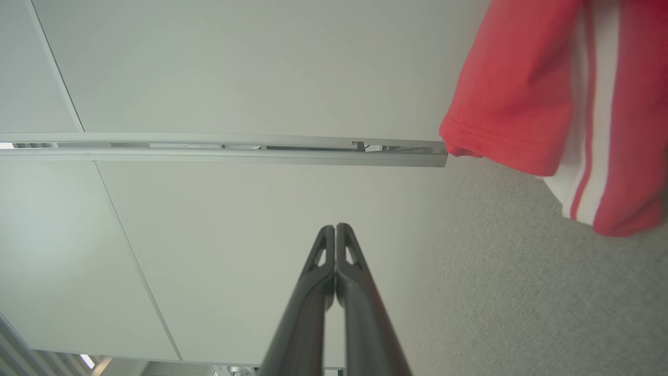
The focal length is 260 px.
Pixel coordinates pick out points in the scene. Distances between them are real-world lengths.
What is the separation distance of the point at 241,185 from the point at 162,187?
0.891ft

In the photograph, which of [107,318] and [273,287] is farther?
[107,318]

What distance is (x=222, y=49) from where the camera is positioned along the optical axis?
0.624 m

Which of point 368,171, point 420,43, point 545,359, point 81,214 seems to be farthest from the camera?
point 81,214

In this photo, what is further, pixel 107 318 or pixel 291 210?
pixel 107 318

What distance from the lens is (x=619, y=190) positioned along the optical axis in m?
0.116

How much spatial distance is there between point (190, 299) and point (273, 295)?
37.6cm

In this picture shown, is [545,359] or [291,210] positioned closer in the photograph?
[545,359]

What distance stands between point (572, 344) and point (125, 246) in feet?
4.110

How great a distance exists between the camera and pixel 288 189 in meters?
0.797

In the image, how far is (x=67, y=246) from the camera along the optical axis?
1005mm

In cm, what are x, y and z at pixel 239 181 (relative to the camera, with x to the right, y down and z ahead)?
(-29.3, -8.0, 79.9)

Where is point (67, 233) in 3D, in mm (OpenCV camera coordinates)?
(-1043, 103, 972)

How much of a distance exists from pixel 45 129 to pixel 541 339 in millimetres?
1259

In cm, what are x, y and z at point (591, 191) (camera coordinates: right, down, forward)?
(13.5, -0.8, 12.9)

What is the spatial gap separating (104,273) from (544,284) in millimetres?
1441

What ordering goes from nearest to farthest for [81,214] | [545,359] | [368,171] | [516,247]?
[545,359], [516,247], [368,171], [81,214]

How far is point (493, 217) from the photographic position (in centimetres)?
25.3

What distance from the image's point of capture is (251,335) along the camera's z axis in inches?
45.00

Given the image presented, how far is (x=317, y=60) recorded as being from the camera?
24.49 inches

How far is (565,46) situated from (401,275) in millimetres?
839

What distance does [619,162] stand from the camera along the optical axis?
11.4cm

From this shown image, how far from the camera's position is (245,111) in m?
0.698
